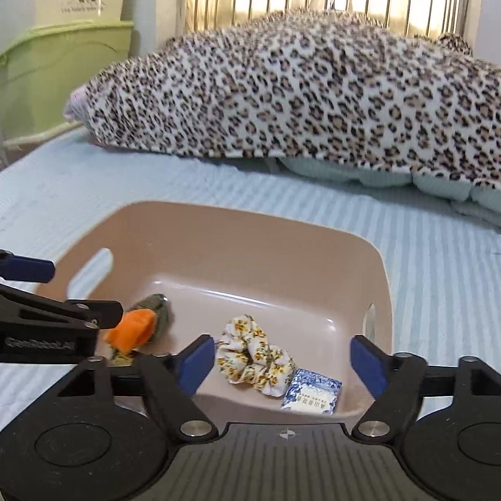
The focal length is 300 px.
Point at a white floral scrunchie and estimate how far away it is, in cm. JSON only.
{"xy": [247, 358], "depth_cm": 27.5}
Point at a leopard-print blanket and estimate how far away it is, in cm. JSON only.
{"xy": [332, 87], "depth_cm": 49.6}
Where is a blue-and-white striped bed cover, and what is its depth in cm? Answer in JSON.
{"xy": [458, 289], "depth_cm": 40.5}
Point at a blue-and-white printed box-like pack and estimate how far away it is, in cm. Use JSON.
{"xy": [312, 393], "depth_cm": 26.1}
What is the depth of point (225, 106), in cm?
57.1
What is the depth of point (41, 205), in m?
0.494
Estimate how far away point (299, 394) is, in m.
0.260
